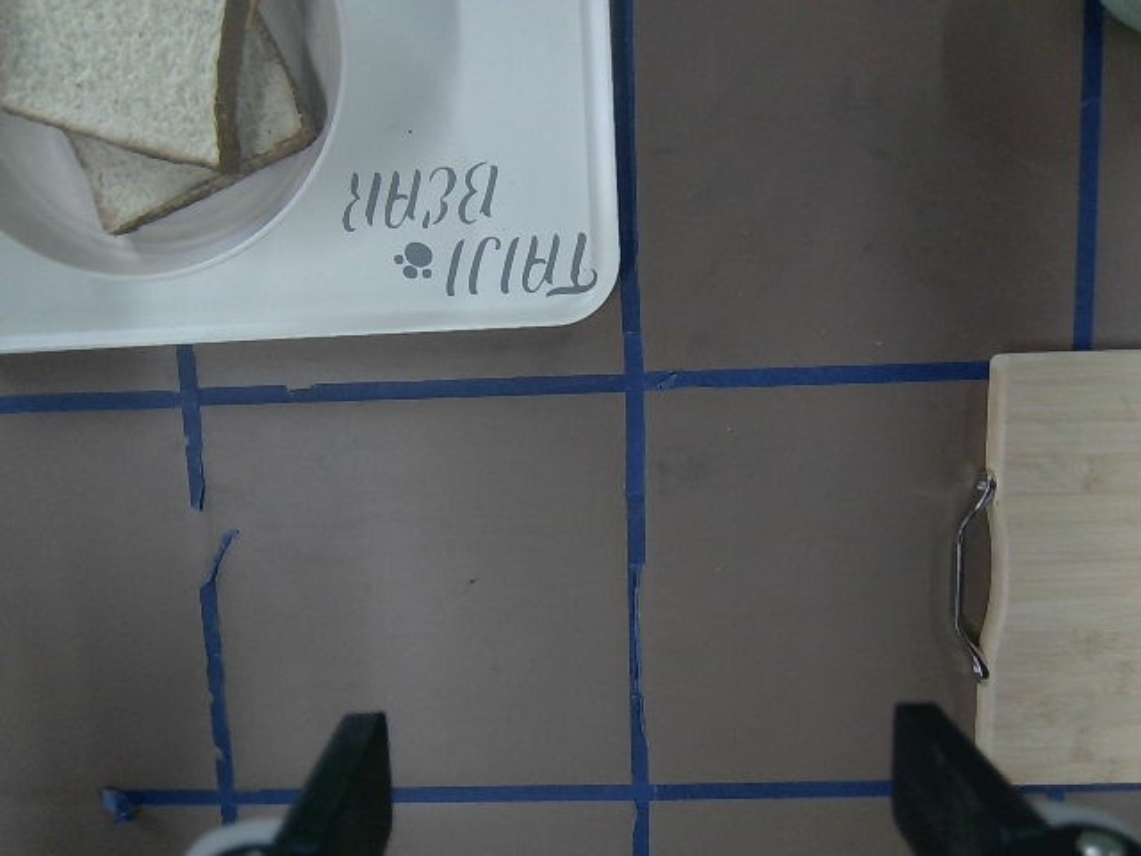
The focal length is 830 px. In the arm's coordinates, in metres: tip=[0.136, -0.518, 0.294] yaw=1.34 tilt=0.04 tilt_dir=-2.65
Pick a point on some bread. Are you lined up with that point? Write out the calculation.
Bread: pixel (136, 75)
Going straight down, the gripper lands at: (615, 495)
Error right in the picture ≈ -0.213 m
Error up in the picture ≈ 0.207 m
Picture right, in the arm's axes = (cos(yaw), sin(yaw)) = (cos(1.34), sin(1.34)) = (0.229, 0.973)
Picture up, in the arm's axes = (-sin(yaw), cos(yaw)) = (-0.973, 0.229)
Move = error right × picture right + error up × picture up = -0.213 × (0.229, 0.973) + 0.207 × (-0.973, 0.229) = (-0.250, -0.160) m
New position = tip + move = (0.136, -0.518) + (-0.250, -0.160) = (-0.114, -0.678) m
Length of the move = √((-0.250)² + (-0.160)²) = 0.297 m
Lined up (within 0.02 m)? 0.297 ≥ 0.02, so no
